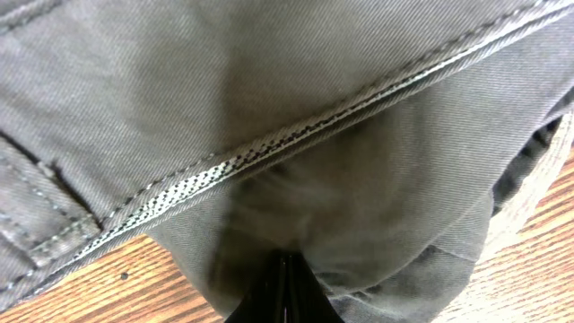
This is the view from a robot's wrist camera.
Along the viewing direction, how far away is the spot at (x=53, y=155)?

0.076m

Depth to the spot at (x=395, y=279), please.

0.098m

Report the depth value at the spot at (x=64, y=78).

0.073m

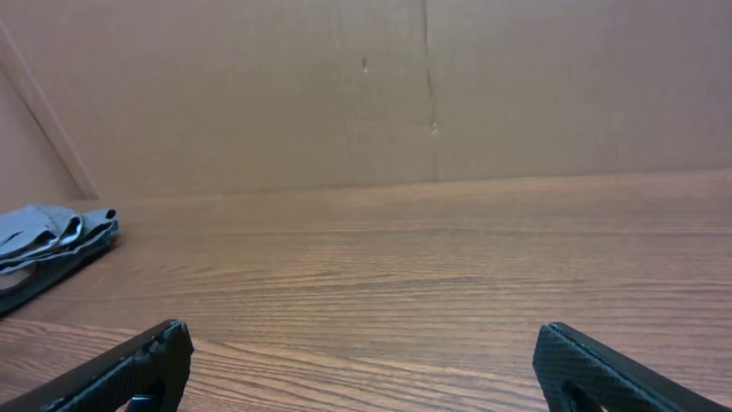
Along the viewing direction, how far away is the spot at (x=581, y=239)?

0.421m

Depth to the spot at (x=267, y=340), please.

0.366m

Report the depth value at the spot at (x=246, y=189).

0.761m

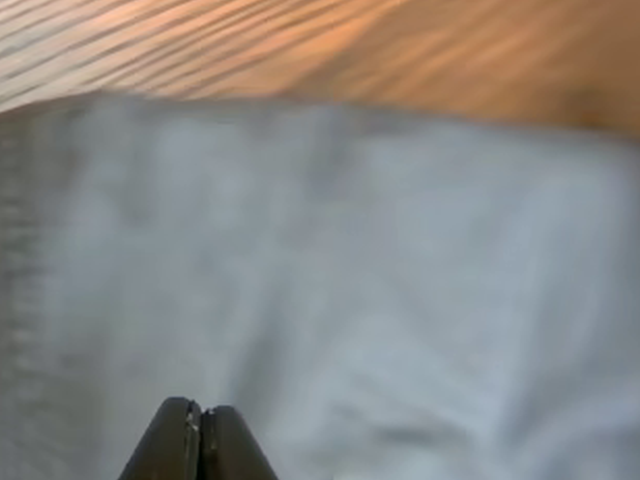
Along the viewing direction, how far away is the spot at (x=48, y=25)?

0.180m

Depth to the spot at (x=143, y=468), please.

0.071m

Report the depth value at the spot at (x=624, y=276).

0.281m

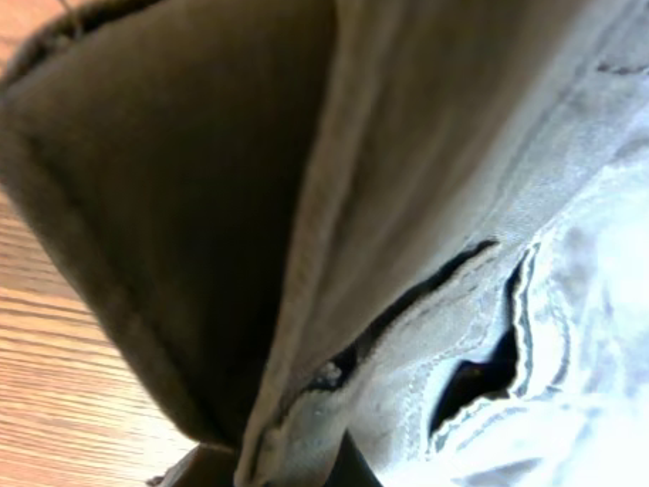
Along the viewing direction, how far away is the spot at (x=246, y=432)?

0.069m

Depth to the spot at (x=97, y=368), please.

0.211m

Report the depth value at the spot at (x=36, y=344).

0.204m

